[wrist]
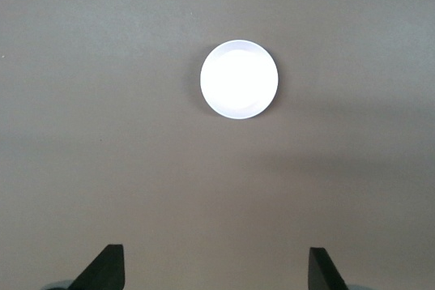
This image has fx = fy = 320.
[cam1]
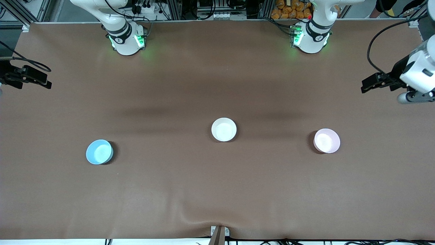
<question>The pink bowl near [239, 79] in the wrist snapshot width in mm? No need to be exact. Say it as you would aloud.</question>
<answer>one hundred twenty-five millimetres</answer>
